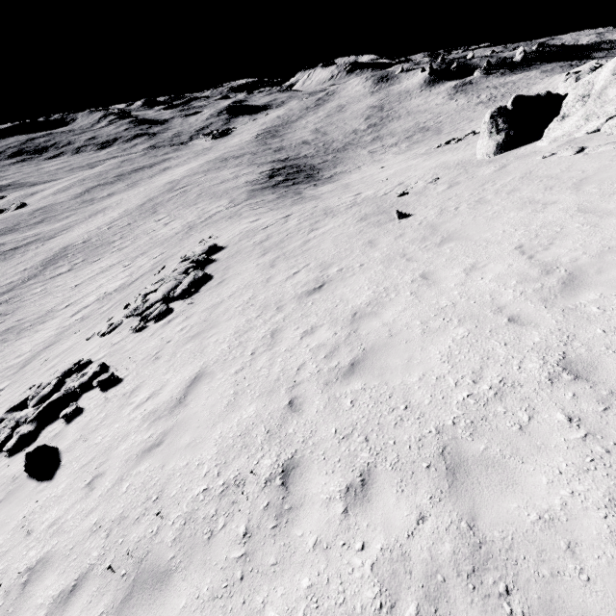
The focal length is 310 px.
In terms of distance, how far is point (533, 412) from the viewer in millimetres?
3918

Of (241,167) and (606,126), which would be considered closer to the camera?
(606,126)

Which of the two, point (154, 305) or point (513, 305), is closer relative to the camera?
point (513, 305)

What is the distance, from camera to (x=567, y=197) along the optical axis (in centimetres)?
874

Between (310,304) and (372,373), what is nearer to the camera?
(372,373)

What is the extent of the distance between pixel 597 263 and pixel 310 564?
7035 mm

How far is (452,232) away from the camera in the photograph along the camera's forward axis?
32.1 feet

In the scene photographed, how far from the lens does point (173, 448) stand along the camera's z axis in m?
5.78

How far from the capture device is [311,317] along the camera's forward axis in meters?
8.24

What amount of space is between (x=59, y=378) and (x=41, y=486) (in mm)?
5480

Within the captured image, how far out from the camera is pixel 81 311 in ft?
72.7

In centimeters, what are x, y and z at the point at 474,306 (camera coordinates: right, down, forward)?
(332, -3, 616)

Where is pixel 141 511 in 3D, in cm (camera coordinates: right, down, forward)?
(-260, 318, 482)

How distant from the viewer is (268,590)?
330 centimetres

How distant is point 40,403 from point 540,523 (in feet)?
44.0

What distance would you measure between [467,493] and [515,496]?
0.46 metres

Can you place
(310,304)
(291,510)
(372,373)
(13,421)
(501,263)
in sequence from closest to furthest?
(291,510), (372,373), (501,263), (310,304), (13,421)

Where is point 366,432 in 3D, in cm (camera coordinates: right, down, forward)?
(86, 184, 455)

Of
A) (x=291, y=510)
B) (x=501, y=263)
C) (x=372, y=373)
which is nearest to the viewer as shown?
(x=291, y=510)

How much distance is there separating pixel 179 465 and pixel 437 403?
441cm

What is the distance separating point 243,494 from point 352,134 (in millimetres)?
77390

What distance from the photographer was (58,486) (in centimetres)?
628

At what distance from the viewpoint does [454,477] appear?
360cm
